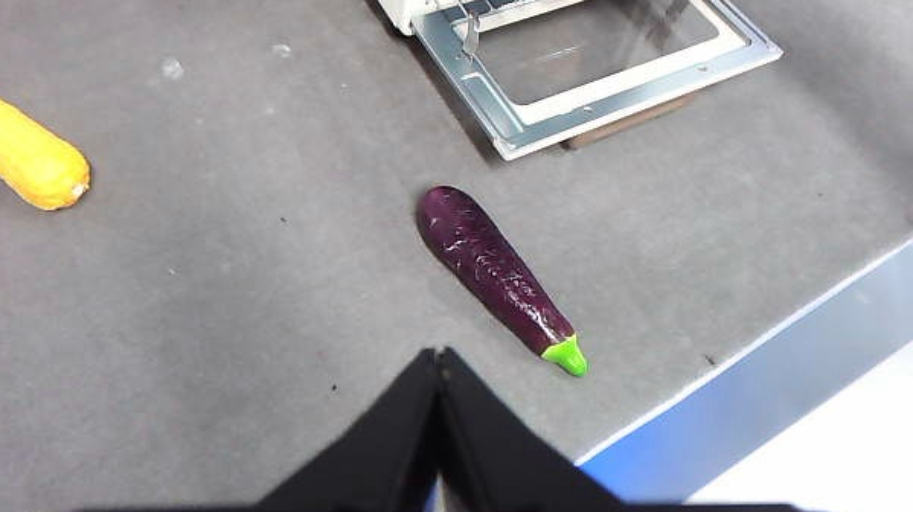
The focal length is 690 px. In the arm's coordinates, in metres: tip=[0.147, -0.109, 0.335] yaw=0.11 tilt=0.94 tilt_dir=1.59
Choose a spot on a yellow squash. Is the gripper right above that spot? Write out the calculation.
Yellow squash: at (40, 165)
Where the gripper would land: below the image
Gap right in the image ≈ -0.236 m
Gap up in the image ≈ 0.253 m
Image right, in the arm's axes = (cos(yaw), sin(yaw)) = (cos(0.11), sin(0.11)) = (0.994, 0.110)
Image up, in the arm's axes = (-sin(yaw), cos(yaw)) = (-0.110, 0.994)
Move = gap right × image right + gap up × image up = -0.236 × (0.994, 0.110) + 0.253 × (-0.110, 0.994) = (-0.262, 0.226) m
Goal = tip + move = (0.147, -0.109) + (-0.262, 0.226) = (-0.115, 0.117) m
Length of the move = √((-0.262)² + 0.226²) = 0.346 m
Lined up (within 0.02 m)? 0.346 ≥ 0.02, so no
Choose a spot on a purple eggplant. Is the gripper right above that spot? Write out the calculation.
Purple eggplant: at (461, 233)
Where the gripper would land: below the image
Gap right in the image ≈ 0.050 m
Gap up in the image ≈ 0.222 m
Image right, in the arm's axes = (cos(yaw), sin(yaw)) = (cos(0.11), sin(0.11)) = (0.994, 0.110)
Image up, in the arm's axes = (-sin(yaw), cos(yaw)) = (-0.110, 0.994)
Move = gap right × image right + gap up × image up = 0.050 × (0.994, 0.110) + 0.222 × (-0.110, 0.994) = (0.025, 0.226) m
Goal = tip + move = (0.147, -0.109) + (0.025, 0.226) = (0.172, 0.117) m
Length of the move = √(0.025² + 0.226²) = 0.227 m
Lined up (within 0.02 m)? 0.227 ≥ 0.02, so no
